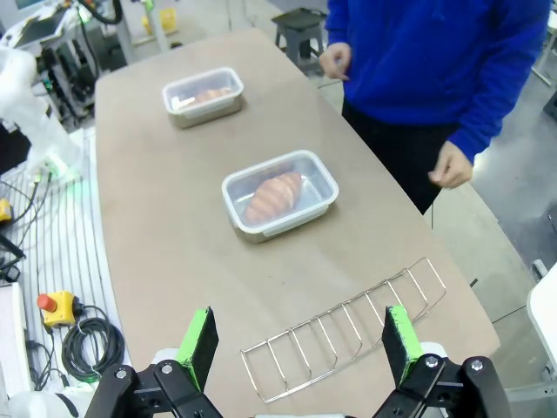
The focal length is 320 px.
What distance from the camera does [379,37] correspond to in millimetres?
532

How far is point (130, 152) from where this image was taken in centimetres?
69.1

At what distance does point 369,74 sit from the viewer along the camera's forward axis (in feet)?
1.986

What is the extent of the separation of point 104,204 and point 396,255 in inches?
23.79

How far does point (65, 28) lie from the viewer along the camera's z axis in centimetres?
157.9

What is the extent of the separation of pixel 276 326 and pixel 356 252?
190mm

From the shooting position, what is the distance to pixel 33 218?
76.3 centimetres

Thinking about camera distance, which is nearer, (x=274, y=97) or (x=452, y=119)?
(x=452, y=119)

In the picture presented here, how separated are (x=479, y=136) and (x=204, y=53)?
32.67 inches

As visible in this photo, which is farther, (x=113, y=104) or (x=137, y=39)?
(x=137, y=39)

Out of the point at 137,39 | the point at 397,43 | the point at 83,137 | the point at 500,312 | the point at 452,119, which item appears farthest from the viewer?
the point at 137,39

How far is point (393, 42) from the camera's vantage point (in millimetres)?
504

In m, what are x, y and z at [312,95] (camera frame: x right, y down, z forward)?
(0.089, -0.313, 0.774)

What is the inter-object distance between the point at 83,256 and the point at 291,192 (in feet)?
1.846

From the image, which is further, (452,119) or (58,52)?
(58,52)

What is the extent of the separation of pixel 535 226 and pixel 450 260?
5.396 ft

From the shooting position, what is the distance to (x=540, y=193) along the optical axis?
1666mm

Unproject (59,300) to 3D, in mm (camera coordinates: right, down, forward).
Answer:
(-501, 191, 583)

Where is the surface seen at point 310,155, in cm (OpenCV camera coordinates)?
(6.0, -11.6, 59.3)

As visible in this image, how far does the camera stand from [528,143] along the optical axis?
192.7cm

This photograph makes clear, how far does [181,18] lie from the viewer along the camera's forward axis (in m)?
2.895

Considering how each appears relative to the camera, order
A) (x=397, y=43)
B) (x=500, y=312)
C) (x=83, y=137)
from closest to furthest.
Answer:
(x=397, y=43) < (x=83, y=137) < (x=500, y=312)

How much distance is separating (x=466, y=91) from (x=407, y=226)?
0.304 m
